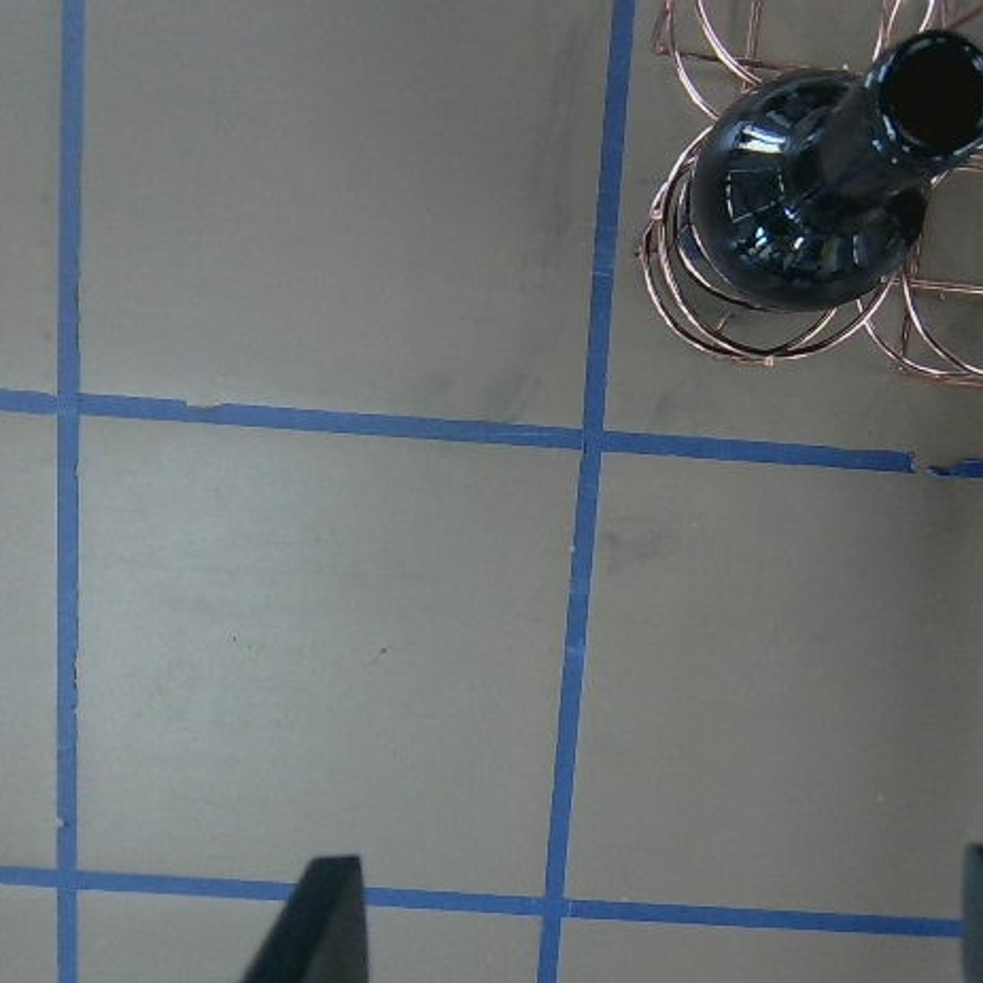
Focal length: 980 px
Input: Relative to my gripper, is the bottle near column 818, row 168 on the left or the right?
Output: right
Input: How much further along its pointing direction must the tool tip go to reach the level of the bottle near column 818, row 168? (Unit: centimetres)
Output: 10.4
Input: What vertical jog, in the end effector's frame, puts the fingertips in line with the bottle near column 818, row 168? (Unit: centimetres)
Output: 13.7 up
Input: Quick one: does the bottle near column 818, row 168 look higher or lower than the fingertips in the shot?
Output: higher
